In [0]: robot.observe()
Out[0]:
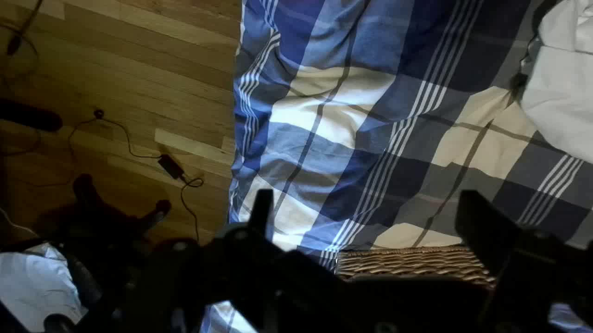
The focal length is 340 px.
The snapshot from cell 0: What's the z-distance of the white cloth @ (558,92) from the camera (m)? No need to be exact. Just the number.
0.4

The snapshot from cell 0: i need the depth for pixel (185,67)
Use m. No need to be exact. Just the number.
1.3

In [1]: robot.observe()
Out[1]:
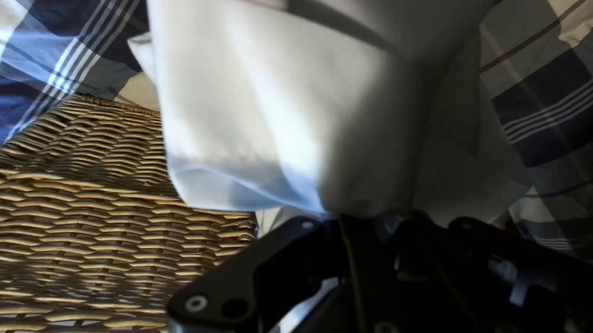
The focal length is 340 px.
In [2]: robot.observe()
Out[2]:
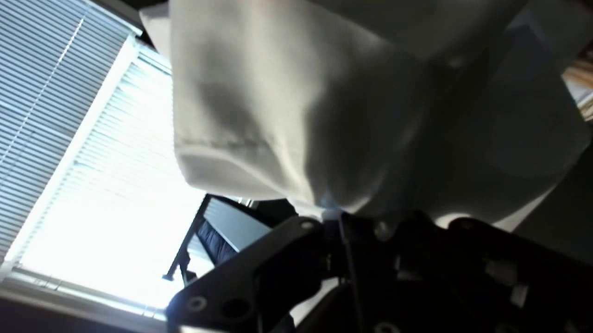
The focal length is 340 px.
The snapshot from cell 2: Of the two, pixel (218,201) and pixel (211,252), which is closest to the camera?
pixel (211,252)

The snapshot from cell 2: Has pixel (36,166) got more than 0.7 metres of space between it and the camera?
Yes.

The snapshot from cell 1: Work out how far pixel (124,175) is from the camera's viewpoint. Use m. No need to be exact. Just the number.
0.4

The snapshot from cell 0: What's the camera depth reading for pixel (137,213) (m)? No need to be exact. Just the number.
1.6

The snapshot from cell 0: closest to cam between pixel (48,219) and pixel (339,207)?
pixel (339,207)

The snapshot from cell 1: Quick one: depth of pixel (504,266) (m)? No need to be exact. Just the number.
0.1

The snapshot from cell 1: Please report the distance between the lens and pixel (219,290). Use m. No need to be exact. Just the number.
0.1

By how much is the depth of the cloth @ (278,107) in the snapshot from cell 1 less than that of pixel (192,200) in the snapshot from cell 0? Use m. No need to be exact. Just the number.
1.4

